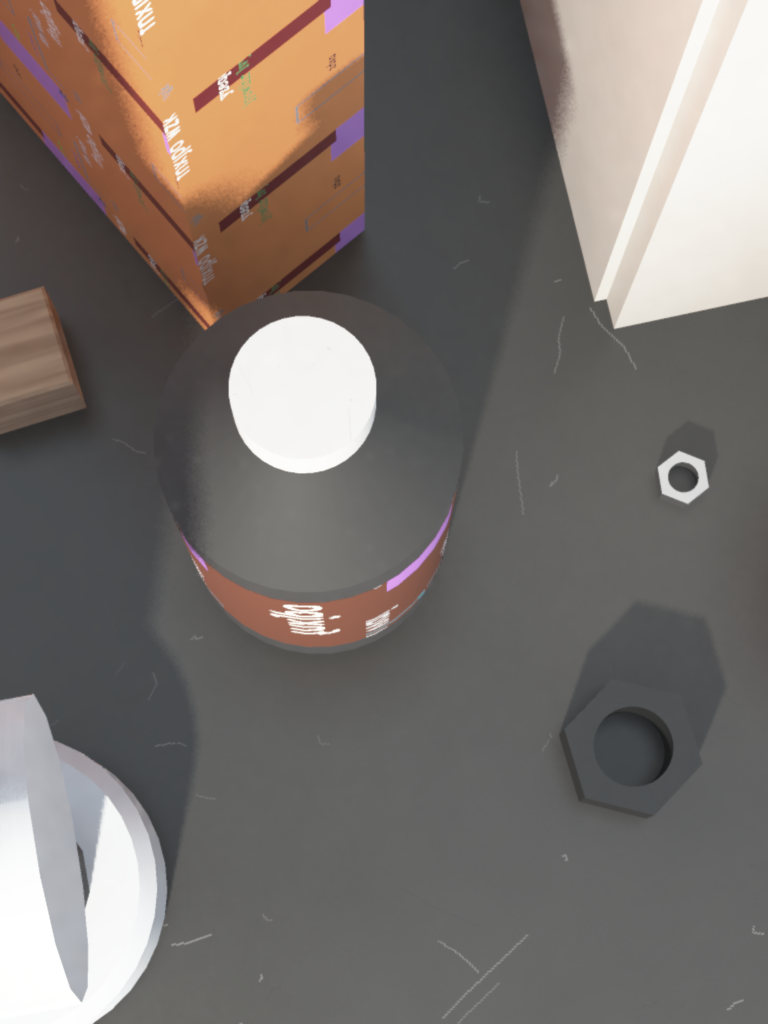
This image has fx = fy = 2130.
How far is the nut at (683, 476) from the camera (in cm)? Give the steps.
Real span ≈ 1.6 cm
Edge pixels: (659, 496), (703, 462)
Span in the image = √((703 - 659)² + (496 - 462)²) = 56 px
Depth = focal length · real span / span in the image = 2130 · 1.6 / 56 = 60.9 cm
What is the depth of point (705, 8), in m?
0.41
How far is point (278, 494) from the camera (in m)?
0.45
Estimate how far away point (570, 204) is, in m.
0.60
